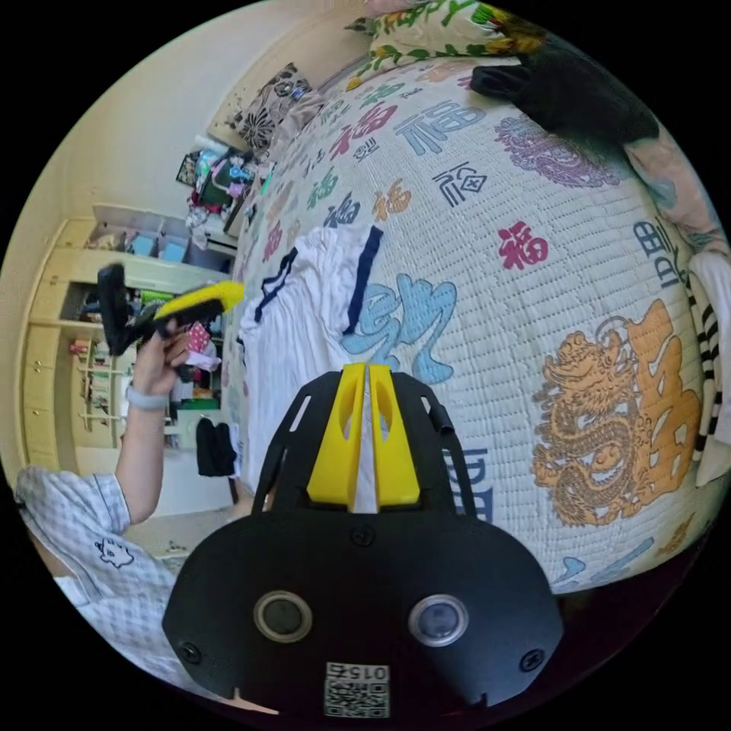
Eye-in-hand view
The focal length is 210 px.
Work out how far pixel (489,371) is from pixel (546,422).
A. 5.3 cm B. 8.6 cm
A
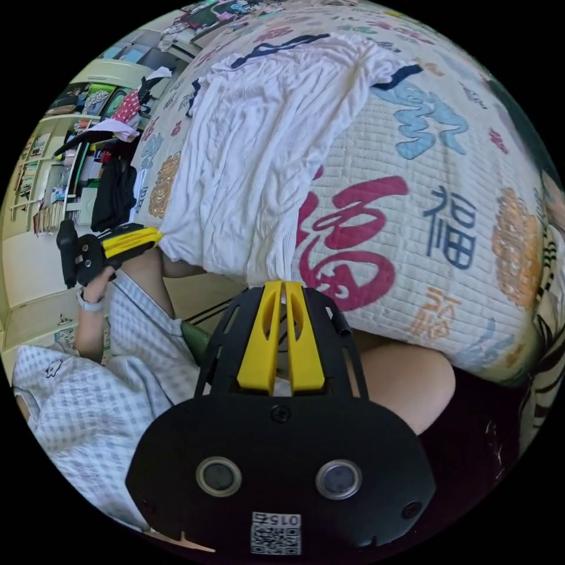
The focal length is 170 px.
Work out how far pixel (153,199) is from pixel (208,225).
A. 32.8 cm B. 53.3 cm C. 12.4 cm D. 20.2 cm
A
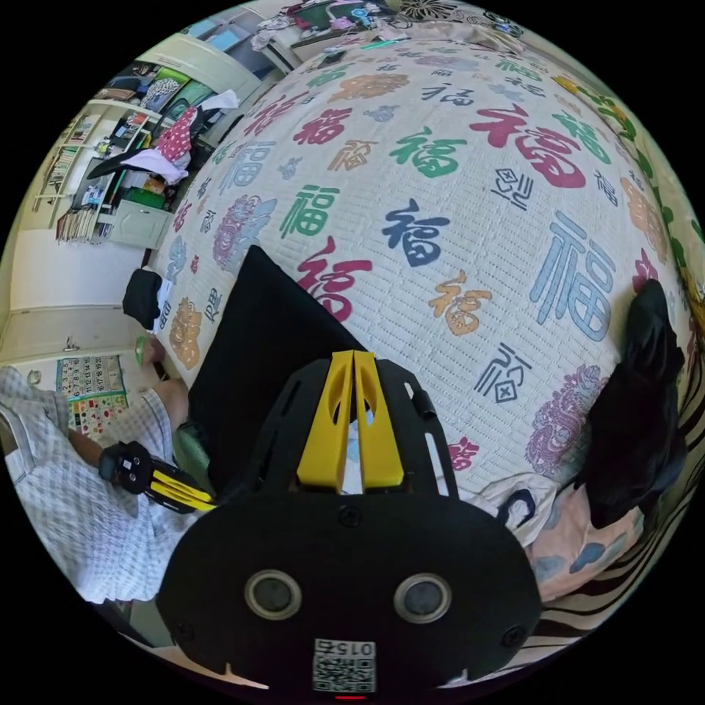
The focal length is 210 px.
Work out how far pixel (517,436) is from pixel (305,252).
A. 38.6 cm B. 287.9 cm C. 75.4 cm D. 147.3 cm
A
